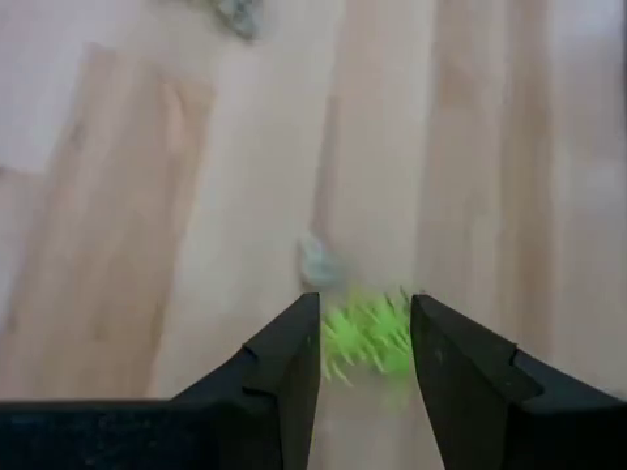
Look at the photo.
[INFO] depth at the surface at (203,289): 14.3 cm
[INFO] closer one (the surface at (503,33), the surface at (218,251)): The surface at (218,251)
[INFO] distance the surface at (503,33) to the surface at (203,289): 19.9 cm
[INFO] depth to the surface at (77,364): 12.6 cm
